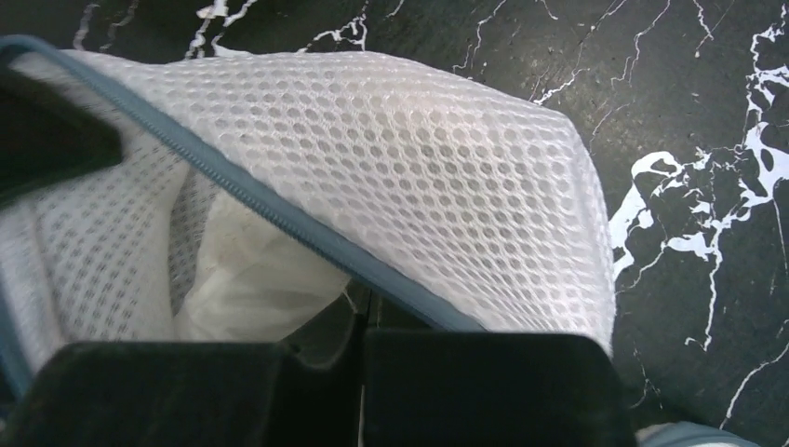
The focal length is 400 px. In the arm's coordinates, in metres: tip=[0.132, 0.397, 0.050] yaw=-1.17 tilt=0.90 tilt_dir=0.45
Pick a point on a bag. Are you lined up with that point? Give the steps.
Bag: pixel (420, 174)
Where the gripper would land, going straight down: (381, 268)
Offset right in the image ≈ 0.017 m
Offset up in the image ≈ 0.029 m
Image right, in the arm's axes = (cos(yaw), sin(yaw)) = (cos(-1.17), sin(-1.17)) = (0.390, -0.921)
Image up, in the arm's axes = (-sin(yaw), cos(yaw)) = (0.921, 0.390)
Move = offset right * image right + offset up * image up = 0.017 * (0.390, -0.921) + 0.029 * (0.921, 0.390) = (0.033, -0.004) m
Goal = tip + move = (0.132, 0.397) + (0.033, -0.004) = (0.165, 0.393) m
Length of the move = sqrt(0.033^2 + (-0.004)^2) = 0.033 m
Lined up (within 0.02 m)? 0.033 >= 0.02, so no
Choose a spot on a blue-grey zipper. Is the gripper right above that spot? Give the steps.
Blue-grey zipper: pixel (321, 239)
Where the gripper would land, going straight down: (381, 268)
Offset right in the image ≈ -0.005 m
Offset up in the image ≈ 0.013 m
Image right, in the arm's axes = (cos(yaw), sin(yaw)) = (cos(-1.17), sin(-1.17)) = (0.390, -0.921)
Image up, in the arm's axes = (-sin(yaw), cos(yaw)) = (0.921, 0.390)
Move = offset right * image right + offset up * image up = -0.005 * (0.390, -0.921) + 0.013 * (0.921, 0.390) = (0.010, 0.010) m
Goal = tip + move = (0.132, 0.397) + (0.010, 0.010) = (0.142, 0.407) m
Length of the move = sqrt(0.010^2 + 0.010^2) = 0.014 m
Lined up (within 0.02 m)? 0.014 < 0.02, so yes
